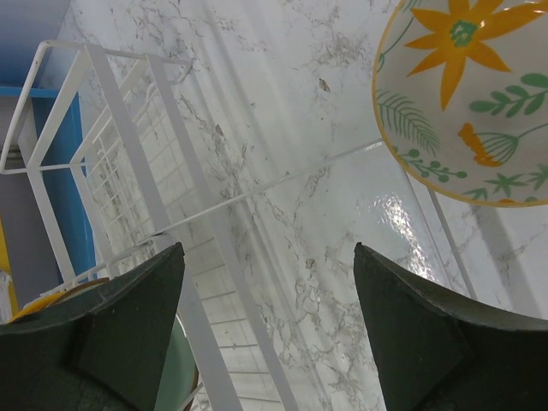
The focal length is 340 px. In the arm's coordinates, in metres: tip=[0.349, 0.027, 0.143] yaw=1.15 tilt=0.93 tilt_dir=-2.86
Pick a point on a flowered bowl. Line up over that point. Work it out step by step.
Flowered bowl: at (461, 73)
Going straight down, the gripper lands at: (385, 207)
Gap right in the image ≈ 0.046 m
Gap up in the image ≈ 0.086 m
Image right, in the arm's axes = (cos(yaw), sin(yaw)) = (cos(1.15), sin(1.15)) = (0.408, 0.913)
Image up, in the arm's axes = (-sin(yaw), cos(yaw)) = (-0.913, 0.408)
Move = gap right × image right + gap up × image up = 0.046 × (0.408, 0.913) + 0.086 × (-0.913, 0.408) = (-0.060, 0.077) m
New position = tip + move = (0.349, 0.027) + (-0.060, 0.077) = (0.289, 0.104) m
Distance to move = √((-0.060)² + 0.077²) = 0.098 m
Already lined up (within 0.02 m)? 0.098 ≥ 0.02, so no
